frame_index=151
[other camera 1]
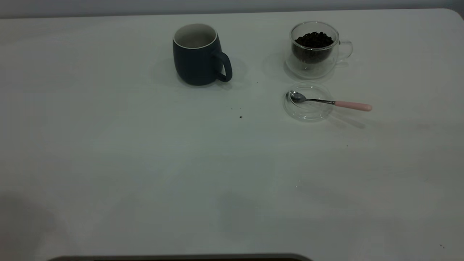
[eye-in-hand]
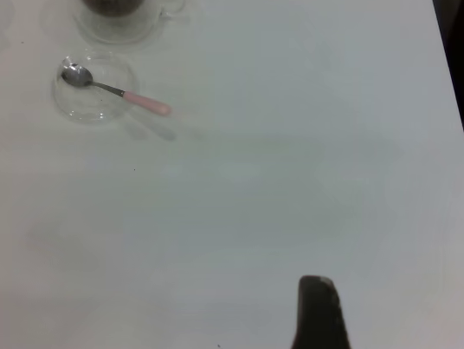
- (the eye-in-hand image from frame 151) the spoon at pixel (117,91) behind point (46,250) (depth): 3.3 inches
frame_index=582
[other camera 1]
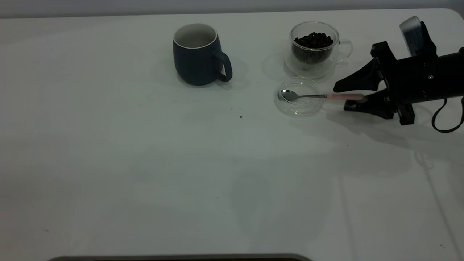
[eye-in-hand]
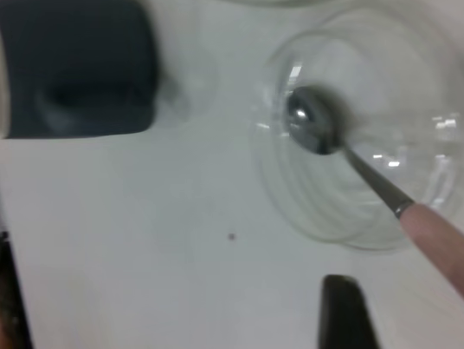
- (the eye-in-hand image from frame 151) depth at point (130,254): 18.9 inches
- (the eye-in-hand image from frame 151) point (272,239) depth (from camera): 19.4 inches
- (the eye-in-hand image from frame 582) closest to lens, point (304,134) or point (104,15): point (304,134)
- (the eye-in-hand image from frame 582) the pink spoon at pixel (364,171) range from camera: 7.8 inches
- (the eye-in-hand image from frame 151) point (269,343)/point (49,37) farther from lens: point (49,37)
